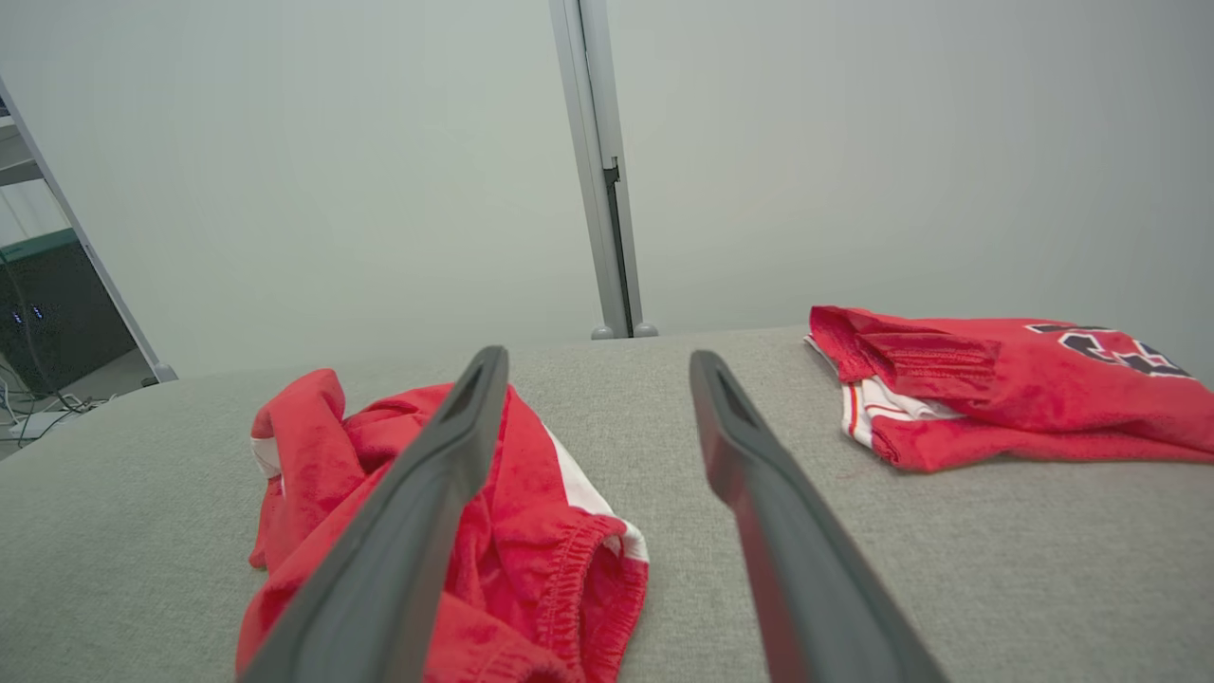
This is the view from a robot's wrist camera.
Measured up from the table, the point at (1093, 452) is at 0 millimeters.
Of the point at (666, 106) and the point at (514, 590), the point at (666, 106) is higher.
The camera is 199 millimeters above the table.
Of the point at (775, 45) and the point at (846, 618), the point at (775, 45) is higher.
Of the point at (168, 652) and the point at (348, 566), the point at (348, 566) is higher.
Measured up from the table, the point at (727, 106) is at 170 millimeters.
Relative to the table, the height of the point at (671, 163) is 110 millimeters.
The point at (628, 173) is 104 millimeters above the table.
